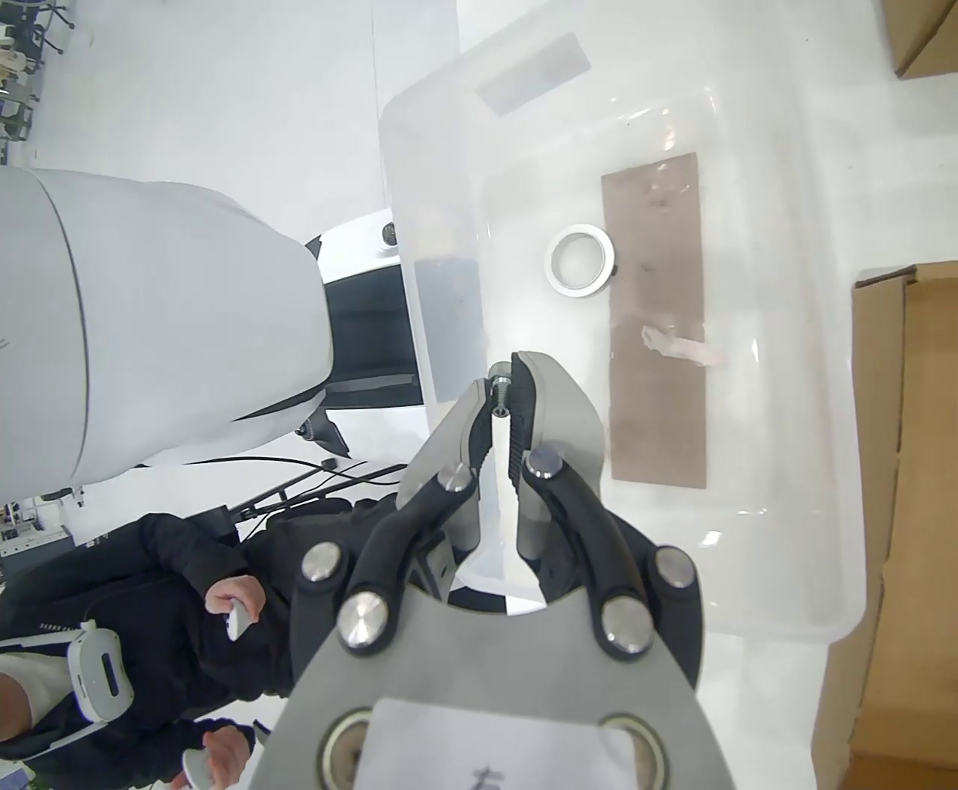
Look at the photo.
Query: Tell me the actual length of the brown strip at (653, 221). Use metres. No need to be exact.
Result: 0.21
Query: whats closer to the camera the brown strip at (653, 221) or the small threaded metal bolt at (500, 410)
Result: small threaded metal bolt
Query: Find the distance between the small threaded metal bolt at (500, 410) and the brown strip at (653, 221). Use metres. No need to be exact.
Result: 0.19
